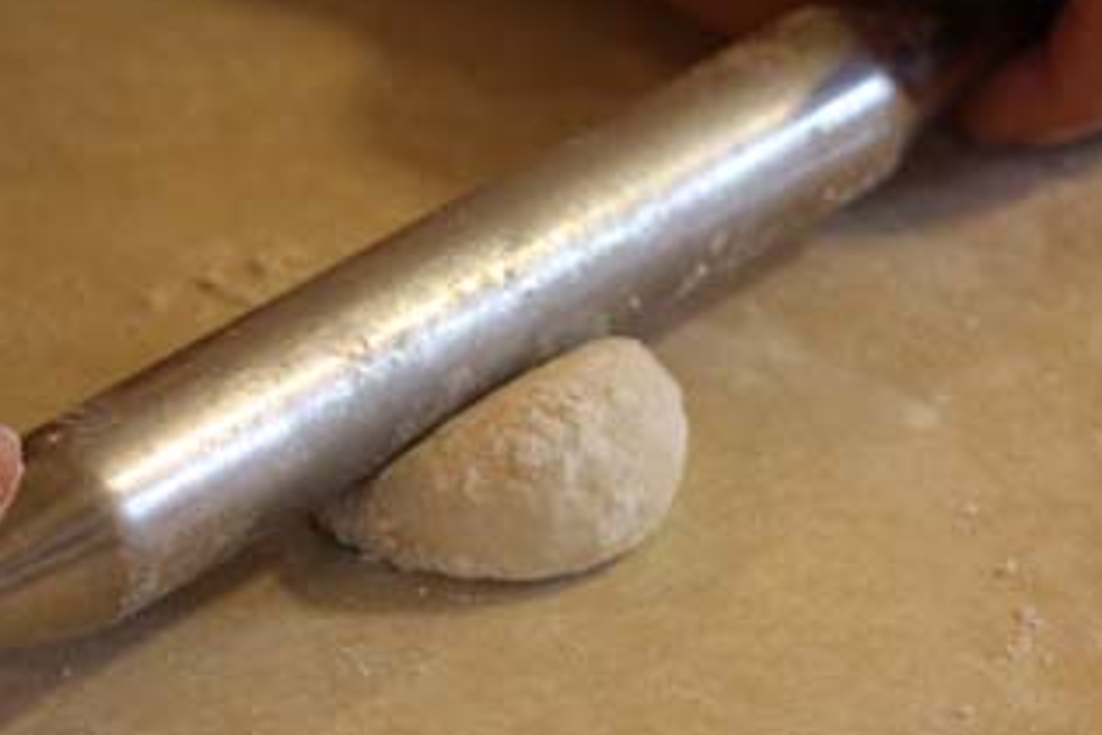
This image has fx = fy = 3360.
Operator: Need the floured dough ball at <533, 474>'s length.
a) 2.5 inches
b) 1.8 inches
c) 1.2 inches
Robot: a)
